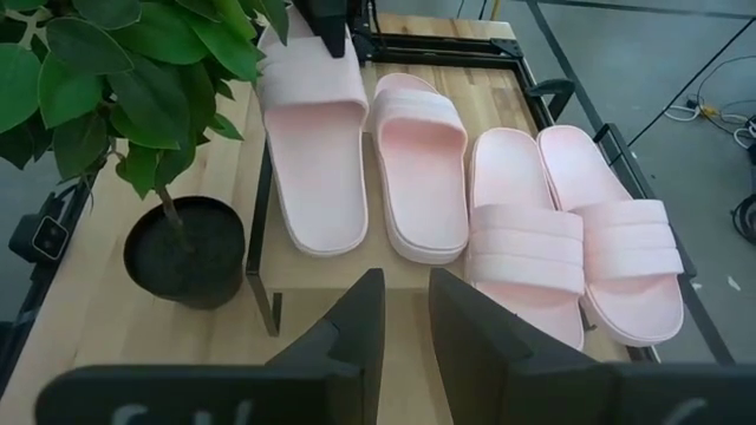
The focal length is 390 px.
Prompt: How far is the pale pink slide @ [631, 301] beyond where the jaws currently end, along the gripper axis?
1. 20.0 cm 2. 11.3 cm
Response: 1

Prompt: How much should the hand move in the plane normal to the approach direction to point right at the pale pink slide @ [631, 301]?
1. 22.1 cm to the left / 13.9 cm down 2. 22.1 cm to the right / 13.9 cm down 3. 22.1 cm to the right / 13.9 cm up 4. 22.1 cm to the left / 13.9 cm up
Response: 2

